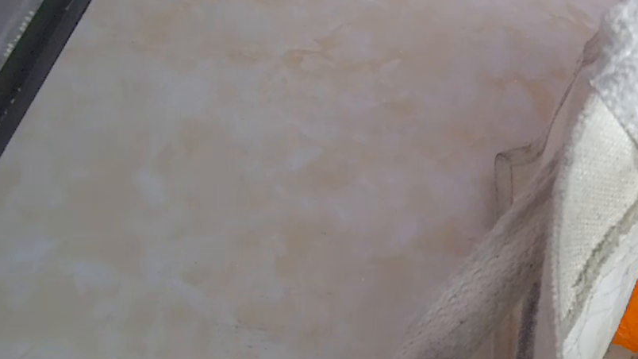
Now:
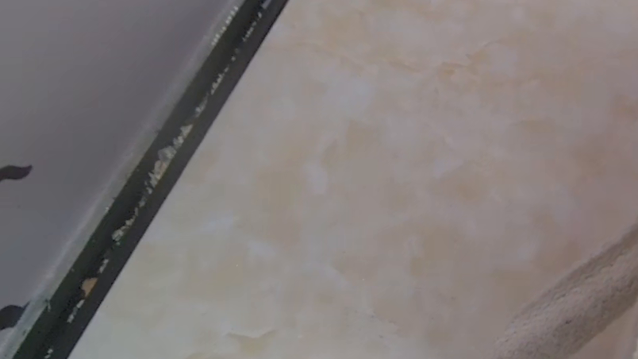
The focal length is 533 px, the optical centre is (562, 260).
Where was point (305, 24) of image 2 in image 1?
[118, 21]
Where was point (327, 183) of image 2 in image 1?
[165, 190]
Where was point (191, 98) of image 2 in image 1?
out of view
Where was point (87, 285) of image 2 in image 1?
out of view
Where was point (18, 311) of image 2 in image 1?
out of view
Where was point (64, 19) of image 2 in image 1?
out of view
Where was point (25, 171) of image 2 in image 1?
out of view
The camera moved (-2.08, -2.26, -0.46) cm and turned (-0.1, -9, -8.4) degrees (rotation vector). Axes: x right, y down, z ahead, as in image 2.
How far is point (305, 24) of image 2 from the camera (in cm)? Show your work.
Same point in image 1: (118, 21)
Lens distortion: small, but non-square pixels can throw off triangulation
Depth: about 40.9 cm
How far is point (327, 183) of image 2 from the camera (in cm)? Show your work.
Same point in image 1: (165, 190)
Lens distortion: small
With the camera's turn undone = (165, 190) rotated by (0.1, 9, 8.4) degrees = (295, 149)
Disparity in y = 149 - 183 = -34 px
Pixels from centre = 149 - 260 = -111 px
Depth = (focal length * move down - pixels from centre * move ahead) / disparity = (533 * (-2.26) - (-111) * (-0.46)) / (-34) = (-1204.58 - 51.06) / (-34) = -1255.64 / (-34) = 36.9 cm
